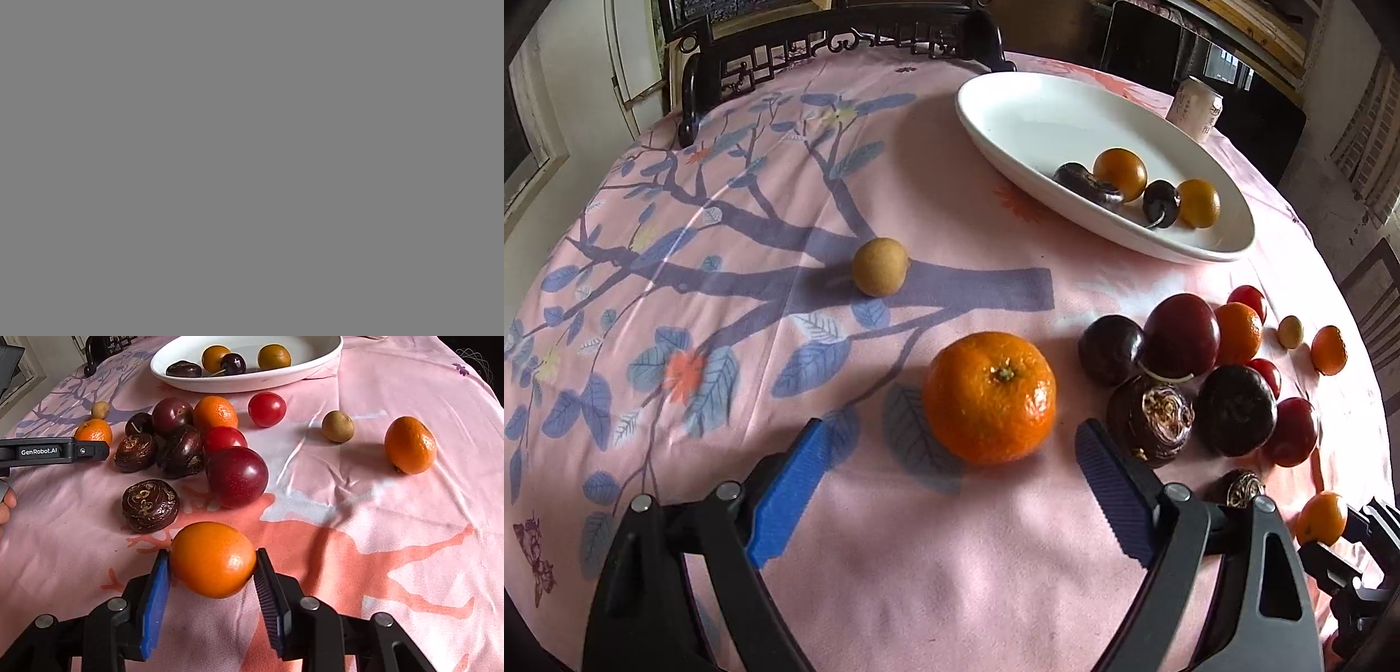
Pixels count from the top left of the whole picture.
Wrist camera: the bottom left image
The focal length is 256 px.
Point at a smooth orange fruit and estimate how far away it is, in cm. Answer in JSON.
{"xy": [212, 559], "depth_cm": 10.4}
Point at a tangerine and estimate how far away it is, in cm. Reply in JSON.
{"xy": [411, 445], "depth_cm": 12.6}
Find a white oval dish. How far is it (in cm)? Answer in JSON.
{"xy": [317, 345], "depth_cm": 28.8}
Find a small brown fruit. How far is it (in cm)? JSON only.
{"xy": [338, 426], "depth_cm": 16.9}
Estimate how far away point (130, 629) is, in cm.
6.8
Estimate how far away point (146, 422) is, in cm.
23.1
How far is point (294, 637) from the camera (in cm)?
6.7
